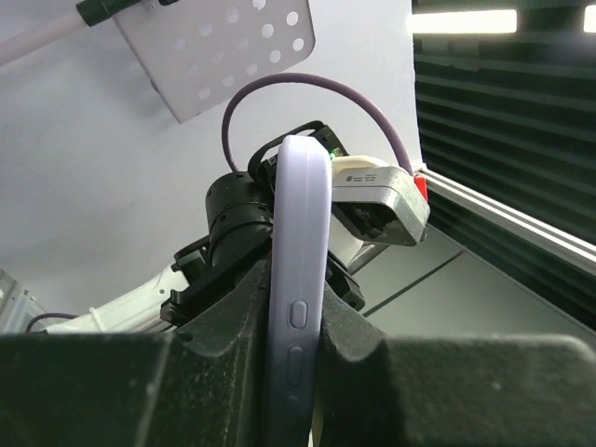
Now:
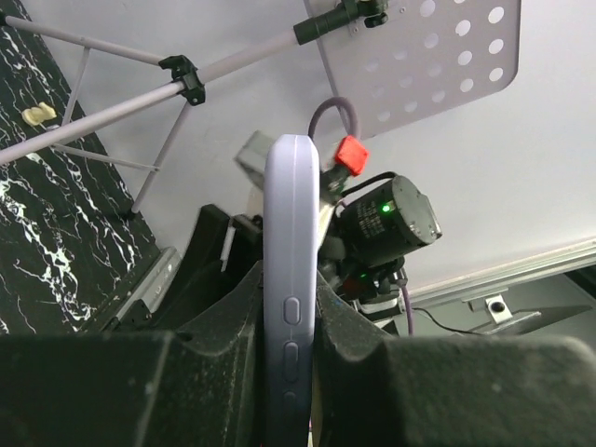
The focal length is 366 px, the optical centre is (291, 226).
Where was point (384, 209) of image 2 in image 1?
moved
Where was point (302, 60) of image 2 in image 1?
[101, 40]
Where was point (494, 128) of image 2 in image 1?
[310, 92]
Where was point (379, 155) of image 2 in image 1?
[211, 130]
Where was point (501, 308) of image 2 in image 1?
hidden
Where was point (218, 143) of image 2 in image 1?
[24, 142]
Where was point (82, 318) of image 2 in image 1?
out of view
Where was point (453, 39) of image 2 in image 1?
[253, 13]
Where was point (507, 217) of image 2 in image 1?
hidden
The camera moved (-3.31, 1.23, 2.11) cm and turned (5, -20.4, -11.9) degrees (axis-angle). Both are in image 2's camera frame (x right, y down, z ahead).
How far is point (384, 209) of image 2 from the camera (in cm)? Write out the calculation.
Match in image 1: it moved, so can't triangulate
Estimated depth ≈ 26.3 cm
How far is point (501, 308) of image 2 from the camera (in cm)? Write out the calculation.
Match in image 1: hidden, so can't triangulate
Estimated depth ≈ 78.1 cm
